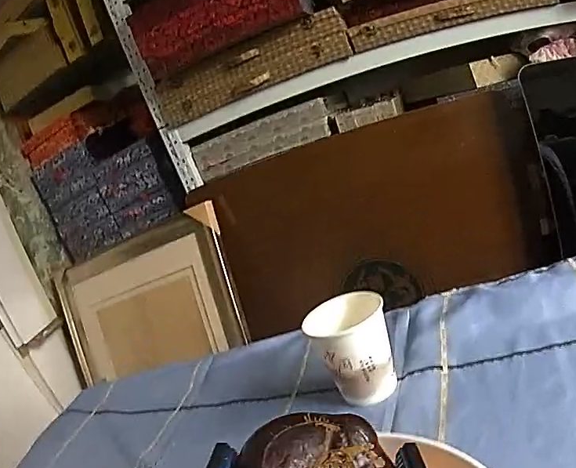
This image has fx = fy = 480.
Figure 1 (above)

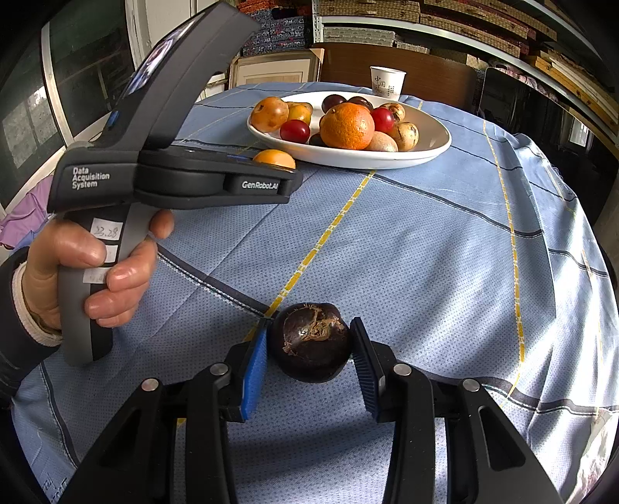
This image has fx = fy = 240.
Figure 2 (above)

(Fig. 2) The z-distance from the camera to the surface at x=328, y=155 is nineteen centimetres.
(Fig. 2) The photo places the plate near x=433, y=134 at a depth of twenty-five centimetres.
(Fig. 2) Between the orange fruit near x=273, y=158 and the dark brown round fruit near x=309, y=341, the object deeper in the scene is the orange fruit.
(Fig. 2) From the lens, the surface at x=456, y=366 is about eleven centimetres away.
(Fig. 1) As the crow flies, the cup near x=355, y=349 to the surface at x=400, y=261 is eighty-seven centimetres.
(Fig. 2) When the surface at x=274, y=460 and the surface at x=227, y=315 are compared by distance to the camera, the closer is the surface at x=274, y=460.
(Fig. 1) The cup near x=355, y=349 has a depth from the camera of thirty-nine centimetres.
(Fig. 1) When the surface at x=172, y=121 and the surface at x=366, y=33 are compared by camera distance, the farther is the surface at x=172, y=121.
